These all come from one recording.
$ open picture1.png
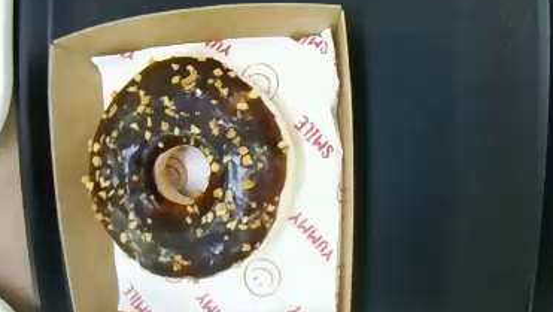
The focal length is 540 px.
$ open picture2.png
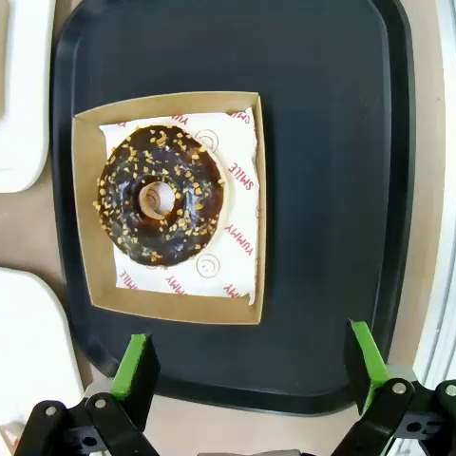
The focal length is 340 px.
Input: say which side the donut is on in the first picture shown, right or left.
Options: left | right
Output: left
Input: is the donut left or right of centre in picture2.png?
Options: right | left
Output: left
